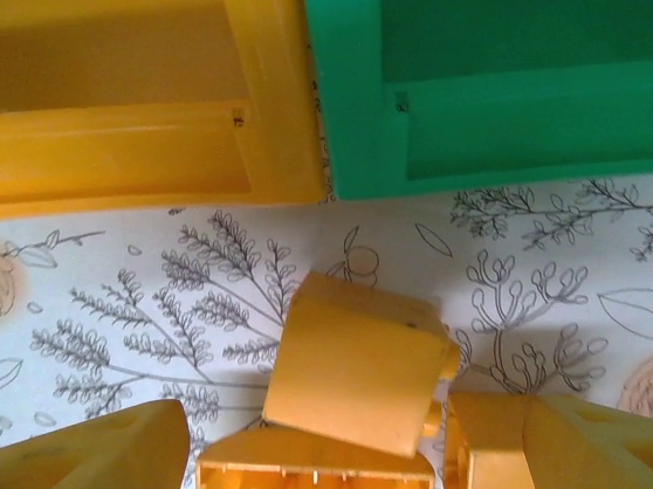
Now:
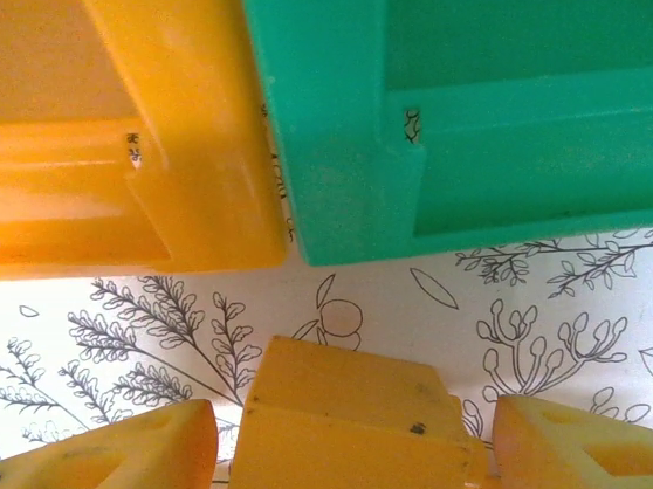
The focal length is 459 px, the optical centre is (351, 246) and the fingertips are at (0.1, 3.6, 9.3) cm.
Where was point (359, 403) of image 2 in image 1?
[372, 309]
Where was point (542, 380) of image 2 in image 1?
[519, 316]
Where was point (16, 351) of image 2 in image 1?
[124, 280]
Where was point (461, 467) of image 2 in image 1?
[440, 353]
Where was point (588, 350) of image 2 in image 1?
[556, 292]
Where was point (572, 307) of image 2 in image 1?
[542, 257]
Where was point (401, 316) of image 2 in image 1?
[408, 261]
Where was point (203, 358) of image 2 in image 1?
[258, 289]
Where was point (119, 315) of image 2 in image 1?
[199, 254]
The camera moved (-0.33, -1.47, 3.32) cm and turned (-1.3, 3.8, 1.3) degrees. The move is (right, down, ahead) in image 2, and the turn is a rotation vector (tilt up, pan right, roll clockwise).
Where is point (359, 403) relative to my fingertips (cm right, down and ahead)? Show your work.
In image 1: (372, 309)
Lens distortion: small
With the camera's turn undone = (372, 309) rotated by (1.3, -3.8, -1.3) degrees = (343, 298)
Shift in y = 298 − 403 = -105 px
Pixels from centre = 298 − 246 = 52 px
Depth = (focal length × move down − pixels from centre × move ahead) / shift = (459 × (-1.47) − 52 × 3.32) / (-105) = (-674.73 − 172.64) / (-105) = -847.37 / (-105) = 8.1 cm
Right of the camera = (x − centre x) × depth / focal length = (359 − 351) × 8.1 / 459 = 0.1 cm
Down from the camera = (y − centre y) × depth / focal length = (403 − 246) × 8.1 / 459 = 2.8 cm
Offset = (right, down, depth) − fingertips = (0.1, 2.8, 8.1) − (0.1, 3.6, 9.3) = (0.0, -0.8, -1.2) cm
Would closing now pinch that exact spot? maybe
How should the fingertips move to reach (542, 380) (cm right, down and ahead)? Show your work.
In image 1: (519, 316)
Lens distortion: small
With the camera's turn undone = (519, 316) rotated by (1.3, -3.8, -1.3) degrees = (486, 301)
Shift in y = 301 − 380 = -79 px
Pixels from centre = 301 − 246 = 55 px
Depth = (focal length × move down − pixels from centre × move ahead) / shift = (459 × (-1.47) − 55 × 3.32) / (-79) = (-674.73 − 182.6) / (-79) = -857.33 / (-79) = 10.9 cm
Right of the camera = (x − centre x) × depth / focal length = (542 − 351) × 10.9 / 459 = 4.5 cm
Down from the camera = (y − centre y) × depth / focal length = (380 − 246) × 10.9 / 459 = 3.2 cm
Offset = (right, down, depth) − fingertips = (4.5, 3.2, 10.9) − (0.1, 3.6, 9.3) = (4.4, -0.4, 1.6) cm
Would closing now pinch that exact spot? no
